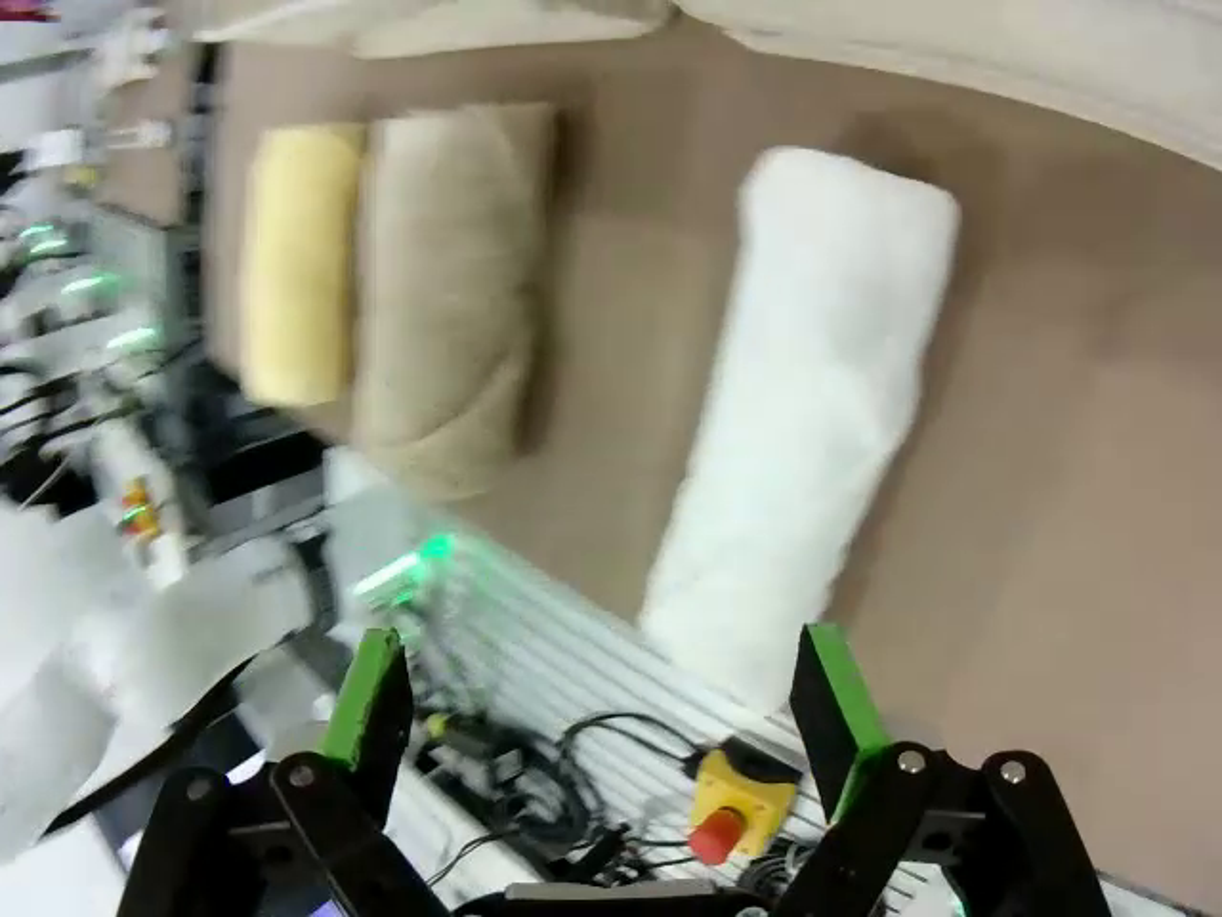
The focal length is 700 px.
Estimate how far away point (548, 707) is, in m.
0.721
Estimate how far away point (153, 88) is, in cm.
124.5
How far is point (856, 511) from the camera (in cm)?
24.8
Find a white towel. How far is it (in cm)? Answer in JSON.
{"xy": [812, 402], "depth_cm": 22.8}
